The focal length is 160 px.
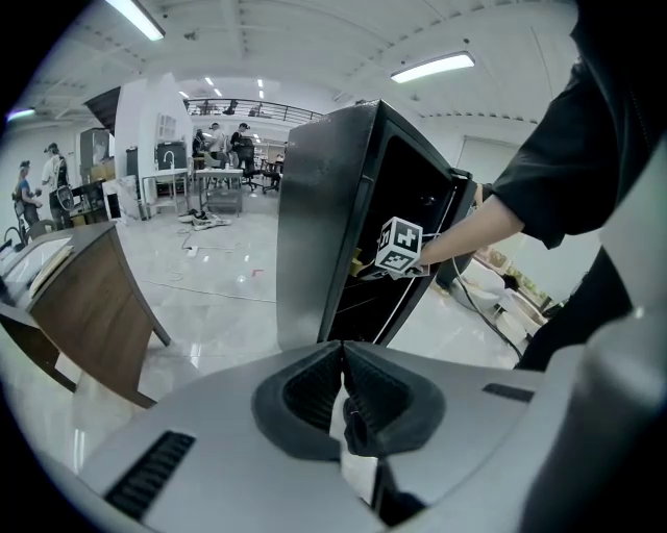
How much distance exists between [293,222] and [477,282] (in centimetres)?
256.3

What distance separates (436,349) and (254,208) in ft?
11.27

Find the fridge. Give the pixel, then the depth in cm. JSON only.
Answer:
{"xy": [318, 230], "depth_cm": 29.5}

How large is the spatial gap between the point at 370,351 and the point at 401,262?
236 mm

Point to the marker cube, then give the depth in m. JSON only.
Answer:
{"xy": [398, 245], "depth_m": 0.270}

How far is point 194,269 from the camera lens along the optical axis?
1180 mm

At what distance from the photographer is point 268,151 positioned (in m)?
3.00

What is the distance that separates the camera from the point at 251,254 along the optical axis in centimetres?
159.8

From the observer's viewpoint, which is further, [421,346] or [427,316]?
[427,316]

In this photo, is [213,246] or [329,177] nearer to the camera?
[329,177]

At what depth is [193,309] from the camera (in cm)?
87.6

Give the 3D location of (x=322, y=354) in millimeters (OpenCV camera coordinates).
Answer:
(-8, 54, 88)

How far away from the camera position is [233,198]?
2.36 meters

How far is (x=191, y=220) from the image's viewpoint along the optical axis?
1791 mm

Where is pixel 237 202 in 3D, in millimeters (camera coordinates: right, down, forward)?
(-1699, -1095, 2354)

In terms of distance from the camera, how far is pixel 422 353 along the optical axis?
102.9 cm

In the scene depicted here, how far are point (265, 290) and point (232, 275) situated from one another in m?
0.36

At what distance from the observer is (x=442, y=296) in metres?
1.79

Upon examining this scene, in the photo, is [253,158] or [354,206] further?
[253,158]
